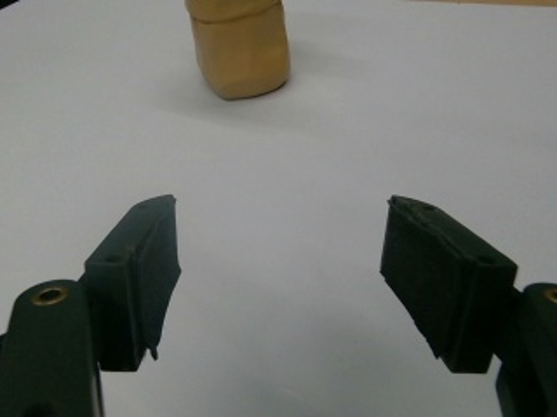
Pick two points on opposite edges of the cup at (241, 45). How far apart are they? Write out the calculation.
Actual size ≈ 6.6 cm
Endpoints: (196, 52), (286, 40)
Size in the image = sqrt((286 - 196)^2 + (52 - 40)^2) = 91 px
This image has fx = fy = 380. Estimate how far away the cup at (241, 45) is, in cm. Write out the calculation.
Distance from the camera = focal length * actual size / size in the image = 380 * 6.6 / 91 = 27.6 cm
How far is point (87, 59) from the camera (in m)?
0.387
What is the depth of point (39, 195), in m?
0.248
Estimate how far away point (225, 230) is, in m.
0.204
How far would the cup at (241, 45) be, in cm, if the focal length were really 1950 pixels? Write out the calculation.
Distance from the camera = focal length * actual size / size in the image = 1950 * 6.6 / 91 = 141.4 cm
